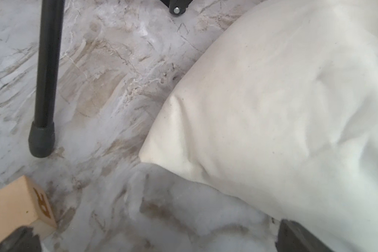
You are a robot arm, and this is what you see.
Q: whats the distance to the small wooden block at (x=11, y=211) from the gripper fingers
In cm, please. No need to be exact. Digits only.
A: 10
